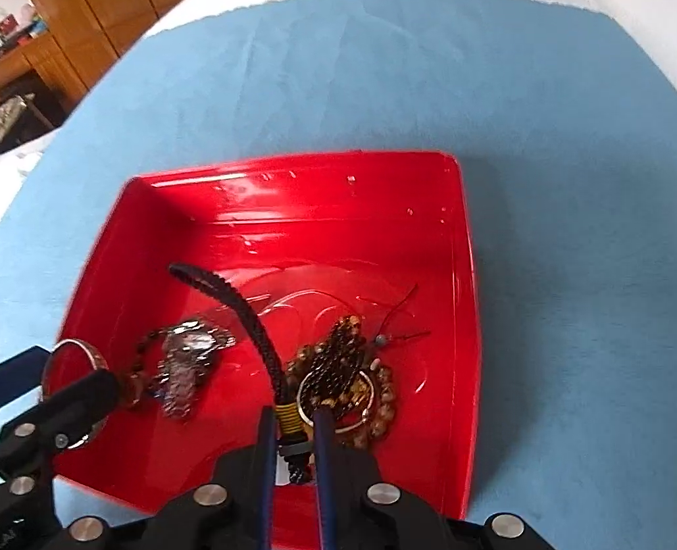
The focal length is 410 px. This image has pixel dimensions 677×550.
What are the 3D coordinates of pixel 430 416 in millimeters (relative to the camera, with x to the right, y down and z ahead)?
(55, 81, 222)

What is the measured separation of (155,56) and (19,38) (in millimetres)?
2536

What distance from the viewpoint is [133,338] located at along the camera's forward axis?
0.910 ft

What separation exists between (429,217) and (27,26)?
3165 millimetres

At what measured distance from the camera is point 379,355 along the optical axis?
247mm

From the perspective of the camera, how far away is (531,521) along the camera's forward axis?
7.04 inches

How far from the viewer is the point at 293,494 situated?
0.209m

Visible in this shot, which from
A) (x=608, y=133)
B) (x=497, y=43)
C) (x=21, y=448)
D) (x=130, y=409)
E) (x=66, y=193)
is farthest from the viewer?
(x=497, y=43)

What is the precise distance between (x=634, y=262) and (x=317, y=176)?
0.834ft

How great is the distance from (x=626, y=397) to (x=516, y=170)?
0.666ft

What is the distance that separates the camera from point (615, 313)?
238mm

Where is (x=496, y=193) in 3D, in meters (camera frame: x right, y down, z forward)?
(0.128, -0.068, 0.307)

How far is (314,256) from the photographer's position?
29.6 centimetres

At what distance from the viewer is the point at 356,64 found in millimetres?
446

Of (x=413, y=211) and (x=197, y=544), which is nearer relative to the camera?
(x=197, y=544)

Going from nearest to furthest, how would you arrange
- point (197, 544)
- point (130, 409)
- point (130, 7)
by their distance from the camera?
point (197, 544) → point (130, 409) → point (130, 7)

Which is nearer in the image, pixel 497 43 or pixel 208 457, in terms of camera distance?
pixel 208 457

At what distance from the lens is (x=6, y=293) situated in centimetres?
34.5

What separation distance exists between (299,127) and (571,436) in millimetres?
353

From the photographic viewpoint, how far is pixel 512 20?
49.9 cm

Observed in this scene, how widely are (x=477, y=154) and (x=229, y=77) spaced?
33.7cm

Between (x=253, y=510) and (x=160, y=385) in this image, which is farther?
(x=160, y=385)

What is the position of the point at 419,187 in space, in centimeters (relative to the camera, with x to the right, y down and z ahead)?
(5.6, -6.0, 26.9)
